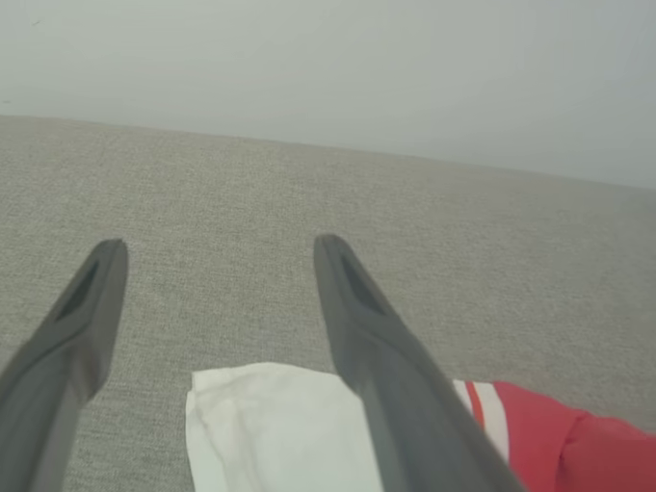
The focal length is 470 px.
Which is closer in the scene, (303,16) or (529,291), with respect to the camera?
(529,291)

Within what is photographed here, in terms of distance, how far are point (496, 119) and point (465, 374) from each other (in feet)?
1.56

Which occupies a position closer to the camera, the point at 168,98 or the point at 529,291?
the point at 529,291

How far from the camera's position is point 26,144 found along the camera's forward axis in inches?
14.46

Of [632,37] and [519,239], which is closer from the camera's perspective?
[519,239]

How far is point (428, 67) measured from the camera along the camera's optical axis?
0.59 metres

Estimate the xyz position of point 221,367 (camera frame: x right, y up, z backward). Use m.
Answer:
(-0.051, -0.058, -0.222)

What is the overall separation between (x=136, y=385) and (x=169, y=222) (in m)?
0.13

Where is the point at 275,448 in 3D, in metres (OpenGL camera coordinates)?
(-0.022, -0.083, -0.197)

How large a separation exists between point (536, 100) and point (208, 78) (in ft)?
1.36

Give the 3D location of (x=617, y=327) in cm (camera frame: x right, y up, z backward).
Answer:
(16.4, -4.6, -30.2)

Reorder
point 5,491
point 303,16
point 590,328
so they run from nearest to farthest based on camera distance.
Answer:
point 5,491
point 590,328
point 303,16

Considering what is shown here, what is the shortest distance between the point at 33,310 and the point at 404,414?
0.734 feet

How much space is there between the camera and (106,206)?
0.30 metres

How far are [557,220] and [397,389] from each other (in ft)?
1.20

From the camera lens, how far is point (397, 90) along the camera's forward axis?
0.61 meters

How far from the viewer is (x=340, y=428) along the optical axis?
21.0 centimetres

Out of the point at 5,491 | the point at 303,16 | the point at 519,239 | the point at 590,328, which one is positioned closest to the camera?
the point at 5,491

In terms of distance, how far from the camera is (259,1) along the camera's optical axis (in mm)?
527

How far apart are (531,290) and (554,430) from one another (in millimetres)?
122

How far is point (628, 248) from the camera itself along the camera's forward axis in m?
0.38

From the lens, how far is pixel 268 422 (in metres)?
0.20

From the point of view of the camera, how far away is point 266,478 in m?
0.19
